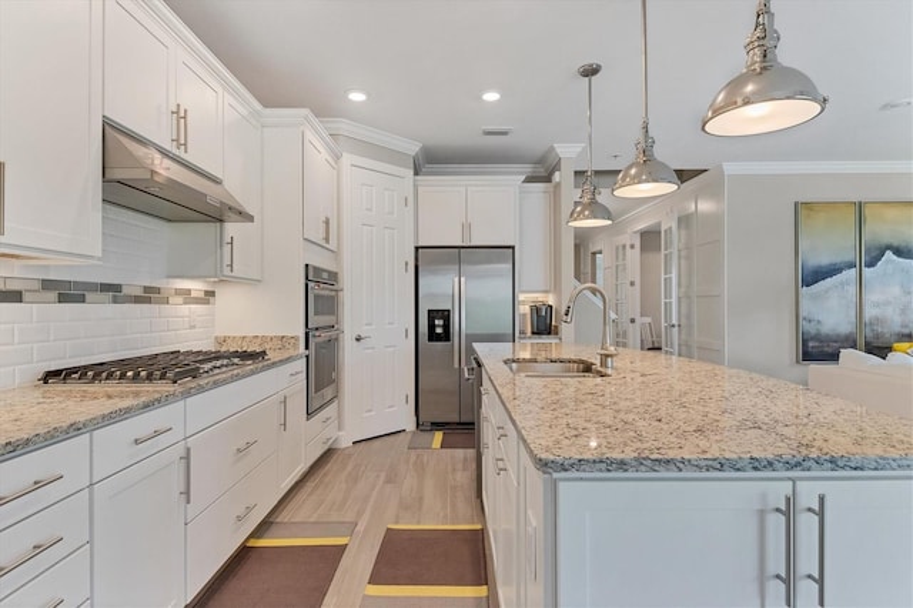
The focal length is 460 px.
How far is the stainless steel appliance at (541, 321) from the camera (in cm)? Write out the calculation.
Endpoints: (541, 302), (541, 335)
Physical size ≈ 34.5 cm
Size in the image = 335 − 302 = 33 px
Distance = focal length × physical size / size in the image = 460 × 34.5 / 33 = 480.9 cm
